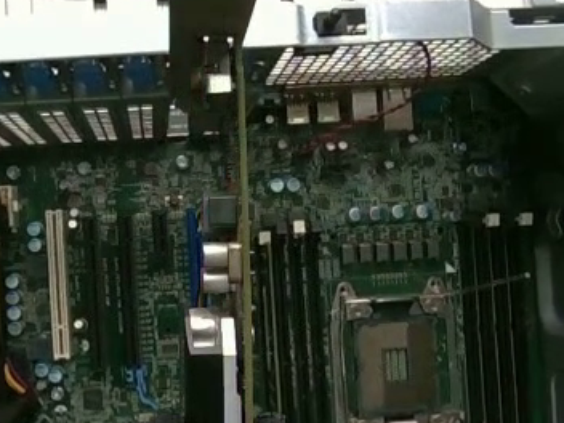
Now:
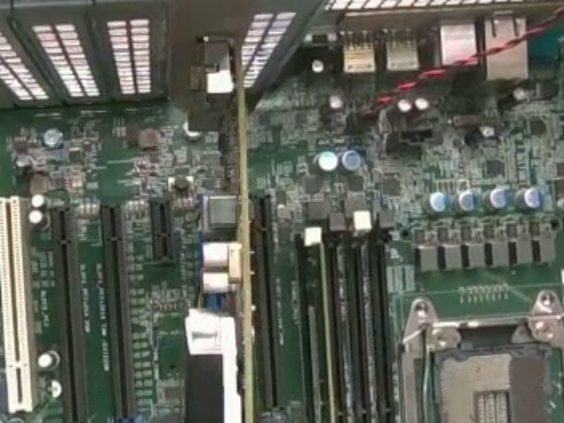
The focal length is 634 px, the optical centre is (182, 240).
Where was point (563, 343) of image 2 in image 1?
[445, 315]
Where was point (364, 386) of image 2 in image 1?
[303, 345]
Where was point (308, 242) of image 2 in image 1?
[261, 242]
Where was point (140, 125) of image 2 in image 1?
[145, 159]
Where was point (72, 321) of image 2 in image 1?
[98, 297]
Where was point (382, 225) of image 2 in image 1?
[313, 230]
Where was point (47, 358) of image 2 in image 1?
[79, 322]
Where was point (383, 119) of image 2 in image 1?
[317, 155]
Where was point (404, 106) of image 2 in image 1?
[330, 147]
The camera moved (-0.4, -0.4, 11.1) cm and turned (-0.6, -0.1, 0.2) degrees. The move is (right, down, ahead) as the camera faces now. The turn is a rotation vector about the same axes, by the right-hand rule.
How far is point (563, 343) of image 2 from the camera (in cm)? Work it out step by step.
In image 1: (445, 315)
Lens distortion: small
Without the rotation = (445, 315) rotated by (0.6, 0.1, -0.2) degrees = (446, 307)
Disparity in x = 446 - 563 = -117 px
Pixels from centre = 446 - 182 = 264 px
Depth = (focal length * move right - pixels from centre * move ahead) / disparity = (634 * (-0.4) - 264 * 11.1) / (-117) = (-253.6 - 2930.4) / (-117) = -3184 / (-117) = 27.2 cm
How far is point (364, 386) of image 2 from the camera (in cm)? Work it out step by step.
In image 1: (303, 345)
Lens distortion: small
Without the rotation = (303, 345) rotated by (0.6, 0.1, -0.2) degrees = (304, 338)
Disparity in x = 304 - 364 = -60 px
Pixels from centre = 304 - 182 = 122 px
Depth = (focal length * move right - pixels from centre * move ahead) / disparity = (634 * (-0.4) - 122 * 11.1) / (-60) = (-253.6 - 1354.2) / (-60) = -1607.8 / (-60) = 26.8 cm
